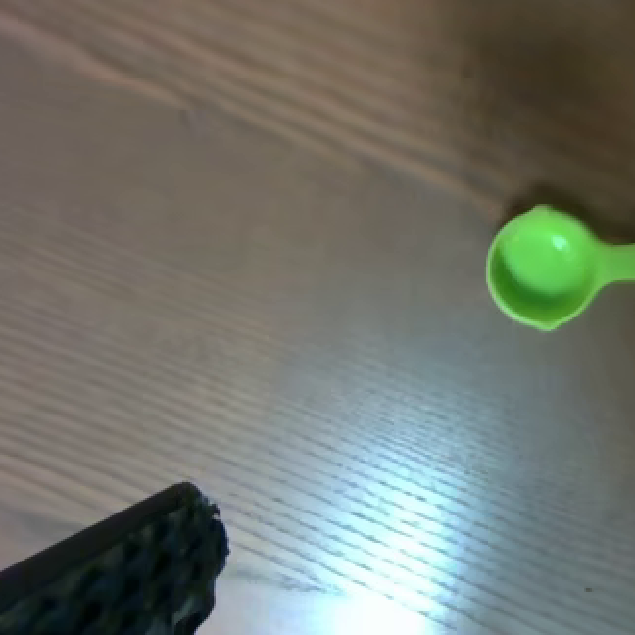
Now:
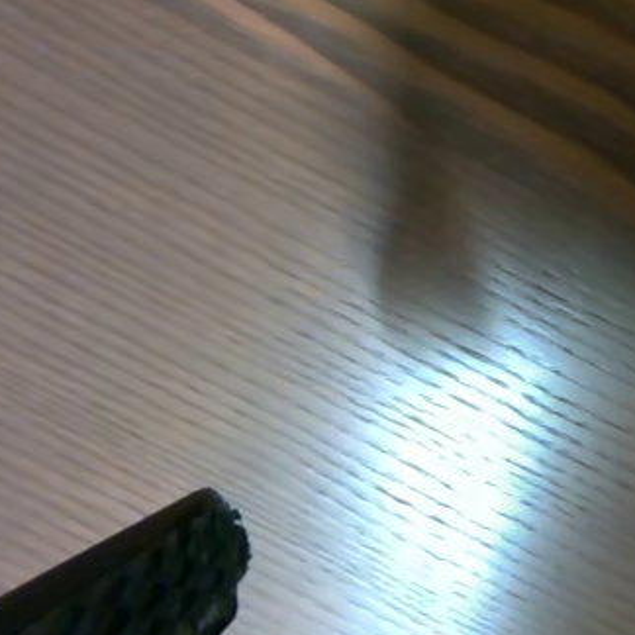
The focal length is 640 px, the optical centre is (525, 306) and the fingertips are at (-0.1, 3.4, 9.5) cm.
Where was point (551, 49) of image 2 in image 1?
[427, 135]
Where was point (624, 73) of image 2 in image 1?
[458, 141]
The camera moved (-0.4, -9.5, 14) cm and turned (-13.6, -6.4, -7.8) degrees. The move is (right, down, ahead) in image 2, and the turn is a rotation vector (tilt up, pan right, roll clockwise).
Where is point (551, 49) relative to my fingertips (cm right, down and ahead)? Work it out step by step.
Same point in image 1: (427, 135)
Lens distortion: small
With the camera's turn undone = (427, 135) rotated by (13.6, 6.4, 7.8) degrees = (530, -48)
Disparity in y = -48 - 49 = -97 px
Pixels from centre = -48 - 306 = -354 px
Depth = (focal length * move down - pixels from centre * move ahead) / disparity = (640 * (-9.5) - (-354) * 14) / (-97) = (-6080 - (-4956)) / (-97) = -1124 / (-97) = 11.6 cm
Right of the camera = (x - centre x) * depth / focal length = (551 - 525) * 11.6 / 640 = 0.5 cm
Down from the camera = (y - centre y) * depth / focal length = (49 - 306) * 11.6 / 640 = -4.7 cm
From the fingertips = (right, down, depth) - fingertips = (0.5, -4.7, 11.6) - (-0.1, 3.4, 9.5) = (0.6, -8.1, 2.1) cm
Between the fingers? no
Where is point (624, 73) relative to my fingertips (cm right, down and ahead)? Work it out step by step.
Same point in image 1: (458, 141)
Lens distortion: small
With the camera's turn undone = (458, 141) rotated by (13.6, 6.4, 7.8) degrees = (563, -37)
Disparity in y = -37 - 73 = -110 px
Pixels from centre = -37 - 306 = -343 px
Depth = (focal length * move down - pixels from centre * move ahead) / disparity = (640 * (-9.5) - (-343) * 14) / (-110) = (-6080 - (-4802)) / (-110) = -1278 / (-110) = 11.6 cm
Right of the camera = (x - centre x) * depth / focal length = (624 - 525) * 11.6 / 640 = 1.8 cm
Down from the camera = (y - centre y) * depth / focal length = (73 - 306) * 11.6 / 640 = -4.2 cm
From the fingertips = (right, down, depth) - fingertips = (1.8, -4.2, 11.6) - (-0.1, 3.4, 9.5) = (1.9, -7.6, 2.1) cm
Between the fingers? no
